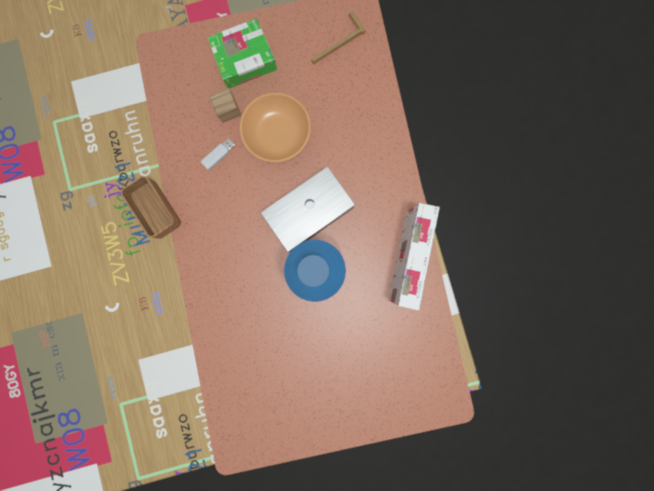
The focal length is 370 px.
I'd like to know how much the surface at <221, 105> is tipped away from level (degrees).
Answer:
0°.
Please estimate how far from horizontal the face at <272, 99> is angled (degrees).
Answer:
54°.
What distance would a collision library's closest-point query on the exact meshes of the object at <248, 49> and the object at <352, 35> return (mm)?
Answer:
48 millimetres.
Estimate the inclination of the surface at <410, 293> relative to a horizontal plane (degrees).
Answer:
0°.
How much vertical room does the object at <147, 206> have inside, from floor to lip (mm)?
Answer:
21 millimetres.
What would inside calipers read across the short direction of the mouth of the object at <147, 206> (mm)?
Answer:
36 millimetres.
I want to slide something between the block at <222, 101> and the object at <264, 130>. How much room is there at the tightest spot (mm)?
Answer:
9 millimetres.
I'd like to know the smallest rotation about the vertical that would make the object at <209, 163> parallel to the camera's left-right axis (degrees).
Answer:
43°.
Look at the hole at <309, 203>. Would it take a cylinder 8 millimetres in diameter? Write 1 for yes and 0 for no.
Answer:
1
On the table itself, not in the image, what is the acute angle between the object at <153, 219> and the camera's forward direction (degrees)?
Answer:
29°.
